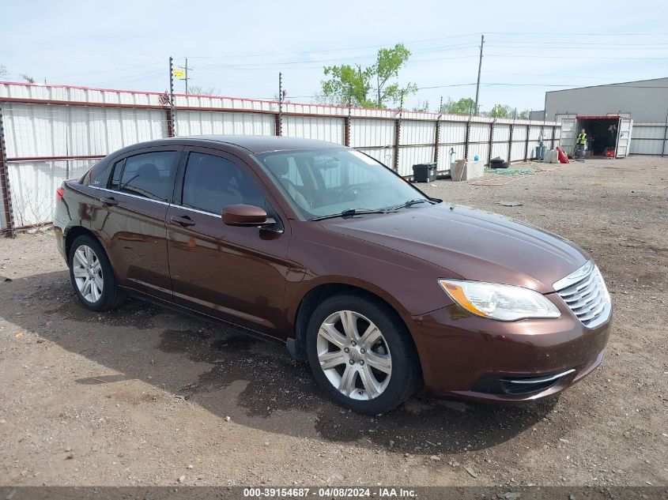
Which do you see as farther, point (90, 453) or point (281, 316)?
point (281, 316)

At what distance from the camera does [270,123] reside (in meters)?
13.4

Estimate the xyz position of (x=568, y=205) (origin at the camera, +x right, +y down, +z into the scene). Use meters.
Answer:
(5.91, -1.11, 13.05)

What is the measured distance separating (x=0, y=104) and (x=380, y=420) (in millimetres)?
8191

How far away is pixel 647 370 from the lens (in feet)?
12.9

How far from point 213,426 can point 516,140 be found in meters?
31.3

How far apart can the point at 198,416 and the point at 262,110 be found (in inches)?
420

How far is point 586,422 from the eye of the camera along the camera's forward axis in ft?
10.7

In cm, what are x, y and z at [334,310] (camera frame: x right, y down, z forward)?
(0, 37, 322)

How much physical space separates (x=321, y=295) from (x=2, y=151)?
7449mm

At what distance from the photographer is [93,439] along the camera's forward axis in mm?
3049

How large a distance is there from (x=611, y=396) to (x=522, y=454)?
3.46 feet

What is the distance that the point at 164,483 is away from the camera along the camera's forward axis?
8.77ft

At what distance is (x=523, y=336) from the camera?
8.96 ft

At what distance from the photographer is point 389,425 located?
3.18m

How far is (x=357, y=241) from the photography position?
3213mm

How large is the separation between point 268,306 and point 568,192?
15.1 meters

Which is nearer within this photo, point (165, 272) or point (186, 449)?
point (186, 449)

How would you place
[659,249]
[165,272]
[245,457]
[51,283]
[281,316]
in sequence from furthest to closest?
[659,249]
[51,283]
[165,272]
[281,316]
[245,457]

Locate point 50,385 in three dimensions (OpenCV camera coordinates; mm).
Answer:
(-2017, 961, 3684)

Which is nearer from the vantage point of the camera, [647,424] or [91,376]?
[647,424]

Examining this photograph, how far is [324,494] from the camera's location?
2598 mm

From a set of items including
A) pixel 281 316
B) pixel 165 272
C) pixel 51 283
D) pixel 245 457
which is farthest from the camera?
pixel 51 283
